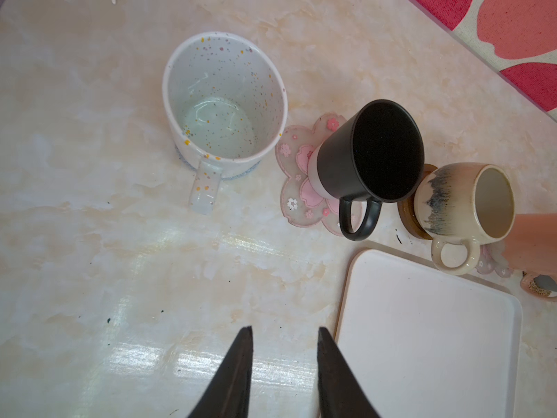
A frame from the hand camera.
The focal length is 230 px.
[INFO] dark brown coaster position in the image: column 410, row 214
